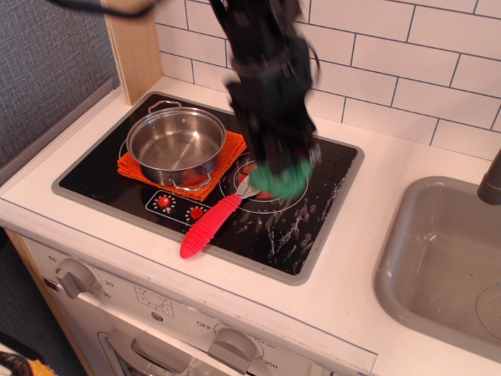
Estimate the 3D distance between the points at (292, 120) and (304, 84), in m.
0.03
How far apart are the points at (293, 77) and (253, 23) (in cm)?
5.7
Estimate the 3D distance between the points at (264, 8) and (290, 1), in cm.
1.9
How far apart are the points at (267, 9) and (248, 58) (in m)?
0.04
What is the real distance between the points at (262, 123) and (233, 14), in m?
0.10
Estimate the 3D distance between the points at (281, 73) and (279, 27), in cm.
3.9
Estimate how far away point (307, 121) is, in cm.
34.3
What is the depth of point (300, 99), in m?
0.36
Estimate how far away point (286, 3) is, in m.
0.31
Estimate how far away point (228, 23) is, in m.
0.31
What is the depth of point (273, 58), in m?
0.32
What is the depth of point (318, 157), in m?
0.35
